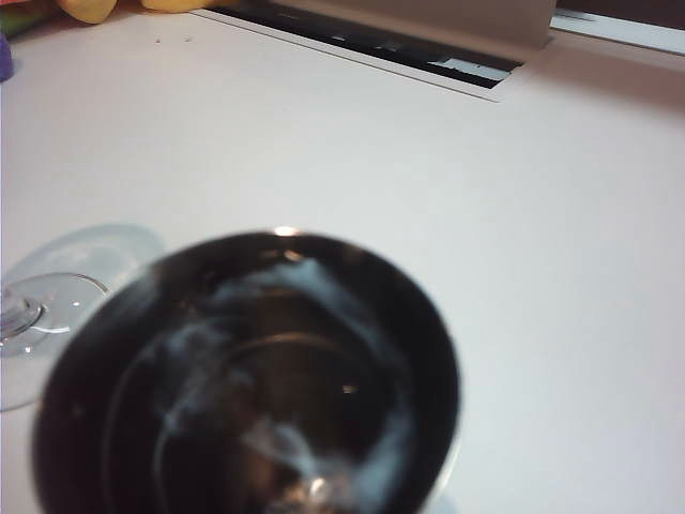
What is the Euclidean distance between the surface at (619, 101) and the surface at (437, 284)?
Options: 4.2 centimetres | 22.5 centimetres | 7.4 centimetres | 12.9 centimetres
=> 22.5 centimetres
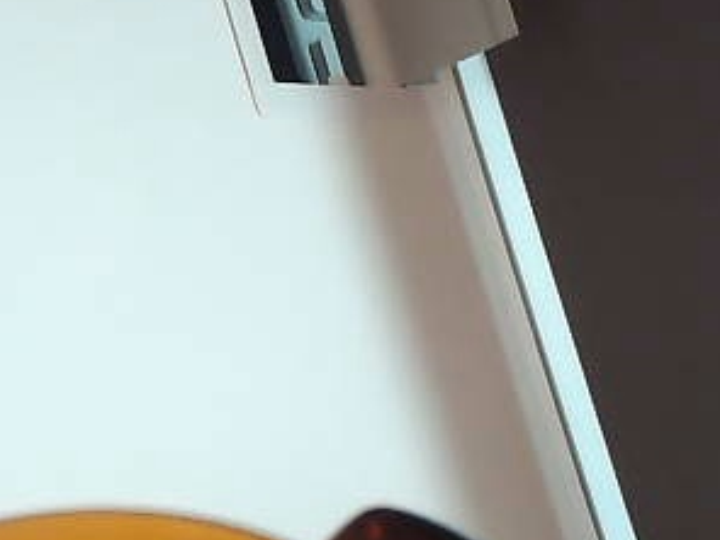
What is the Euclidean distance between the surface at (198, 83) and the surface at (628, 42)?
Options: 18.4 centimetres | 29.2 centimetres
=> 18.4 centimetres
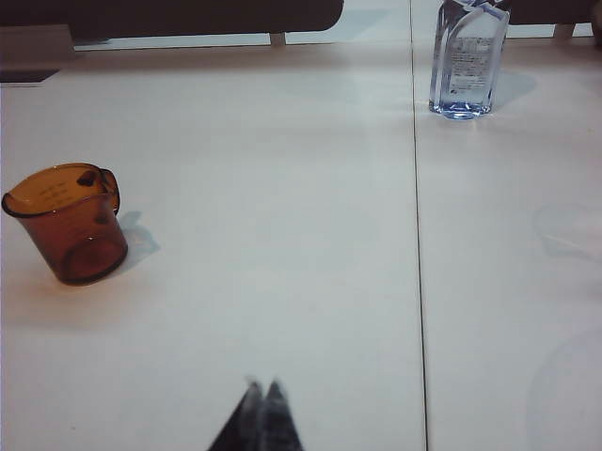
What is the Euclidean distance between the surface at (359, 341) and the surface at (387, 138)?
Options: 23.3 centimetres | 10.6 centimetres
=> 23.3 centimetres
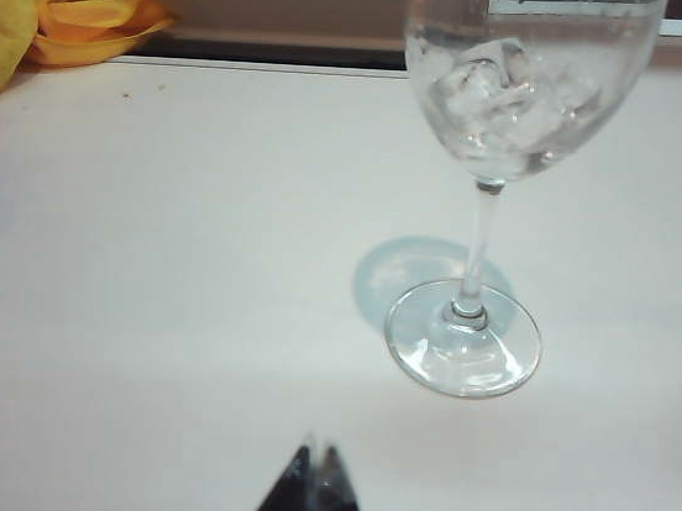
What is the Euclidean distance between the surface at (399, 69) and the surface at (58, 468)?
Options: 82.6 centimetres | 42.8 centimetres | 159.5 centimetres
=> 42.8 centimetres
